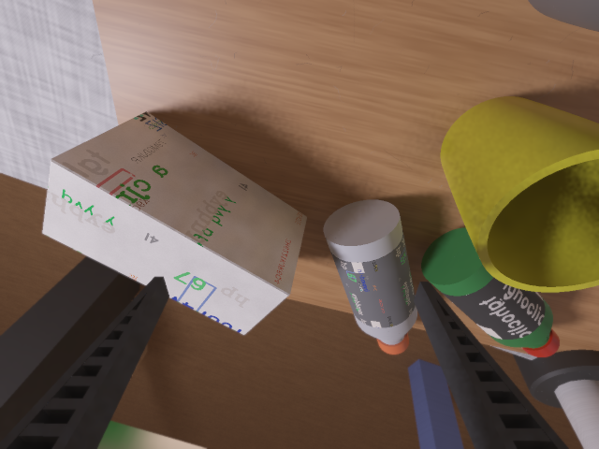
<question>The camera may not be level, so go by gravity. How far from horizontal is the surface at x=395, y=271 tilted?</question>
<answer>40°</answer>
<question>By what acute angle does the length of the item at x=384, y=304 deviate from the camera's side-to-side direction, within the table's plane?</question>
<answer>71°</answer>
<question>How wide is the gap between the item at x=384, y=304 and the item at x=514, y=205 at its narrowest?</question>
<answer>3.5 centimeters</answer>
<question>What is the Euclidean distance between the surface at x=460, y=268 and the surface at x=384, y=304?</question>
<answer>5.9 centimeters</answer>
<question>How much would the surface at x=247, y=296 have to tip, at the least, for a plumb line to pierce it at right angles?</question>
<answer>0°</answer>
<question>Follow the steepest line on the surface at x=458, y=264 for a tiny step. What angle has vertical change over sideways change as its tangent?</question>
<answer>90°</answer>
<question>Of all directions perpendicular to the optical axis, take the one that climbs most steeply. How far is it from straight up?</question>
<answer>53°</answer>
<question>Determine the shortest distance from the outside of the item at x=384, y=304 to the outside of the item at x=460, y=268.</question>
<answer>0.9 centimeters</answer>
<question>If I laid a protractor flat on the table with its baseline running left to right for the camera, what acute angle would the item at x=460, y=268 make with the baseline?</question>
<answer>42°</answer>
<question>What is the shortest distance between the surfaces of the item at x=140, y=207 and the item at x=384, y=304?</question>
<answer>1.8 centimeters</answer>
